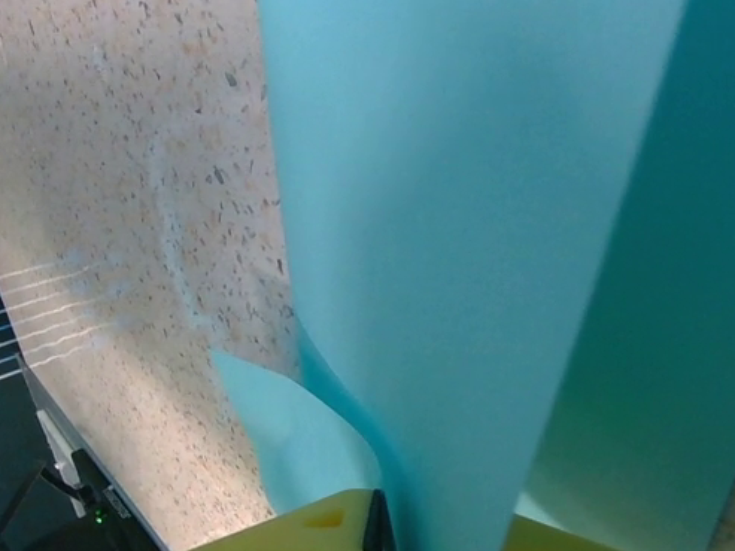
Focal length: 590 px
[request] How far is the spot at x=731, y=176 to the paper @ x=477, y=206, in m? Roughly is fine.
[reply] 0.03
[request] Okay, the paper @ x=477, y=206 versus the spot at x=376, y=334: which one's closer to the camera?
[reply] paper @ x=477, y=206
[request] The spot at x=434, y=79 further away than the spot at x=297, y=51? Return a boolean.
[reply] False
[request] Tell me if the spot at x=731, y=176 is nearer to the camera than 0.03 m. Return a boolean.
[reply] False
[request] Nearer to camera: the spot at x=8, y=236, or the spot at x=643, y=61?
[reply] spot at x=643, y=61
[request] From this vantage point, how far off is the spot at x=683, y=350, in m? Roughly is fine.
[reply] 0.07
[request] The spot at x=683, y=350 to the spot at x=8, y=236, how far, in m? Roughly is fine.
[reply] 0.48
